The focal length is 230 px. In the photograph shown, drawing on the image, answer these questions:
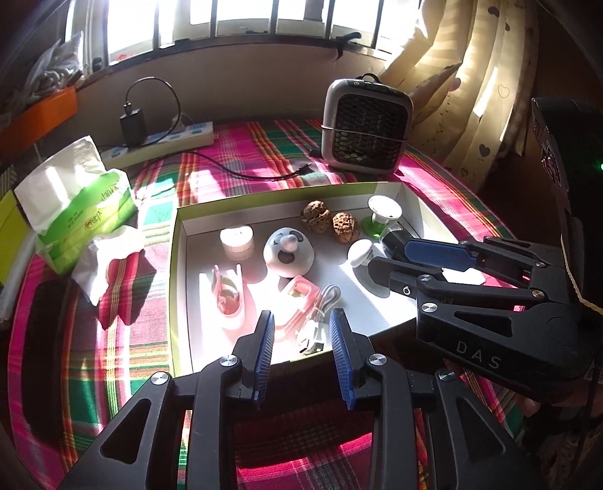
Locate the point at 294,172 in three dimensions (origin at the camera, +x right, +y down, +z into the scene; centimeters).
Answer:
(-0.9, -11.4, 30.1)

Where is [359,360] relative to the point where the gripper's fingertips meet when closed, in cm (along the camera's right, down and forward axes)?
(2.1, 0.3, -5.3)

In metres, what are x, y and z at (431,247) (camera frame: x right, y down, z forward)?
(0.093, -0.006, 0.147)

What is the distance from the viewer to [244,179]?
0.919 feet

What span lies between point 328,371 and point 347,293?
2.56 inches

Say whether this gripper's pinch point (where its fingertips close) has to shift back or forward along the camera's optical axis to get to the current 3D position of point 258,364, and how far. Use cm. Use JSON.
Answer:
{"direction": "back", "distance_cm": 5.2}

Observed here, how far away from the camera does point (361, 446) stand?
107 mm

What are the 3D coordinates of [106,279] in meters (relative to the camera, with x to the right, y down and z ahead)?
(-0.168, 0.020, 0.148)

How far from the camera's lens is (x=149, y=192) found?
0.837 feet

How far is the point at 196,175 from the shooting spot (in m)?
0.28

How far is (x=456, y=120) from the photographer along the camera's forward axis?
52.9 cm

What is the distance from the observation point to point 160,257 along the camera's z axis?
0.619 ft

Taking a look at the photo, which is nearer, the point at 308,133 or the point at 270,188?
the point at 270,188

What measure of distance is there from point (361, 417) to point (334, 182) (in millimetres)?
261

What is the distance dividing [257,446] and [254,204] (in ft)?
0.63

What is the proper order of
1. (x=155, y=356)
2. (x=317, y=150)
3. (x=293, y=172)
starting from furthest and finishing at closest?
(x=317, y=150) > (x=293, y=172) > (x=155, y=356)

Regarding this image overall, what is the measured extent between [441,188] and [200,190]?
367mm

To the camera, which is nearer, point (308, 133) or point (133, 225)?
point (133, 225)

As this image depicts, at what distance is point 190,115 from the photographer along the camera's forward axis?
0.43 meters

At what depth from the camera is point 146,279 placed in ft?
0.56

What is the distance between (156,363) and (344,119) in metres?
0.32

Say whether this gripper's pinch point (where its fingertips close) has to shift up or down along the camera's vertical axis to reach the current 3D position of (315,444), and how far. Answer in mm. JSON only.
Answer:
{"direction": "down", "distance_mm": 80}

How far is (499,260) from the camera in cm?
11.1

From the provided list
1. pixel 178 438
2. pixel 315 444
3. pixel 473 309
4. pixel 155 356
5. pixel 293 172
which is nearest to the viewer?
pixel 178 438

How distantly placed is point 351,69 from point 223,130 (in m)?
0.38

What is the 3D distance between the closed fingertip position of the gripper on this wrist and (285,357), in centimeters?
3.5
